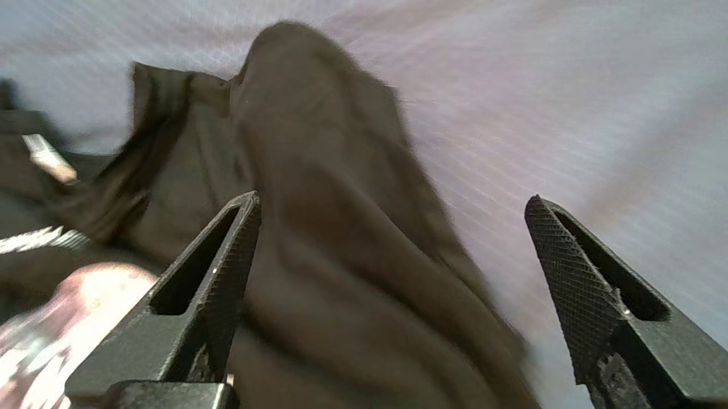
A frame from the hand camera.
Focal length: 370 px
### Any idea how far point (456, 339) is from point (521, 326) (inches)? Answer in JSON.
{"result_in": 1.5}

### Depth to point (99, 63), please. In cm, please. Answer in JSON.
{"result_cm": 20.7}

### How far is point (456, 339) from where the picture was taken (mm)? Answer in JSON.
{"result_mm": 170}

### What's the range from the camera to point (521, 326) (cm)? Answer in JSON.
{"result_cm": 18.3}

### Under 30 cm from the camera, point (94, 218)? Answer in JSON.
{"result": true}

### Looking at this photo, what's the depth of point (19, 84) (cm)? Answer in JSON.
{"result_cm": 21.5}

